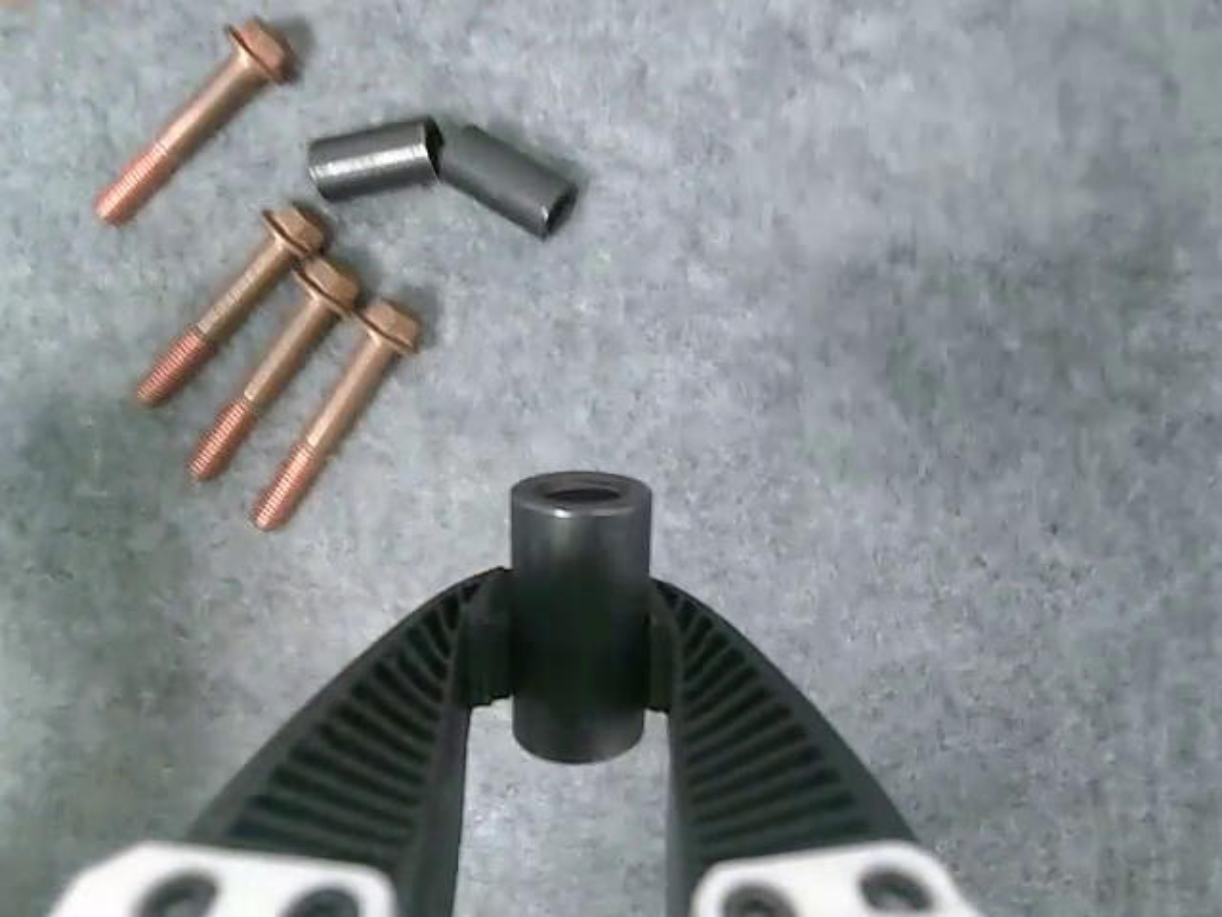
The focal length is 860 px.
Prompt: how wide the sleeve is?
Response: 19 millimeters

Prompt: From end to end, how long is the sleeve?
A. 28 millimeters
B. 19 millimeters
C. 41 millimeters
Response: C

